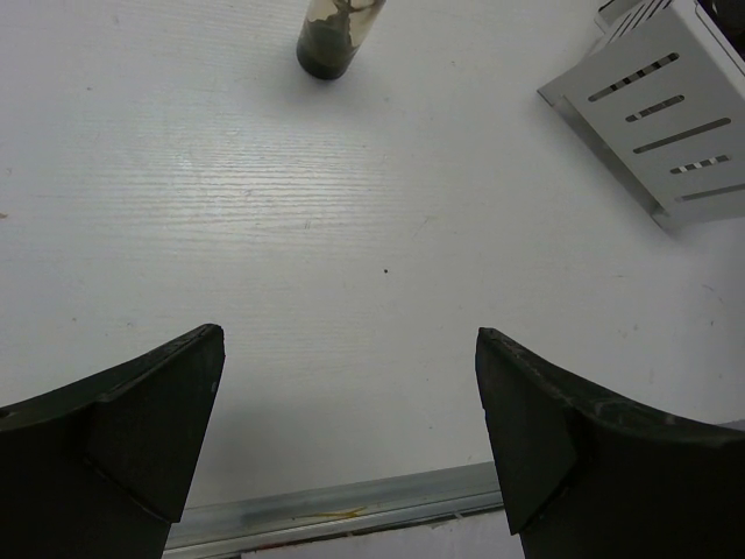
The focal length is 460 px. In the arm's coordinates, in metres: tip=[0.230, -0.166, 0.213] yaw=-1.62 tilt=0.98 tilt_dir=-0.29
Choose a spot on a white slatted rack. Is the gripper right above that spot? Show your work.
White slatted rack: at (665, 117)
Where the gripper would land: (269, 320)
Gap right in the image ≈ 0.289 m
Gap up in the image ≈ 0.156 m
Image right, in the arm's axes = (cos(yaw), sin(yaw)) = (cos(-1.62), sin(-1.62)) = (-0.049, -0.999)
Image up, in the arm's axes = (-sin(yaw), cos(yaw)) = (0.999, -0.049)
Move = gap right · image right + gap up · image up = 0.289 · (-0.049, -0.999) + 0.156 · (0.999, -0.049) = (0.142, -0.296) m
Target = tip + move = (0.230, -0.166) + (0.142, -0.296) = (0.372, -0.462) m
Length of the move = √(0.142² + (-0.296)²) = 0.328 m
Lined up (within 0.02 m)? 0.328 ≥ 0.02, so no
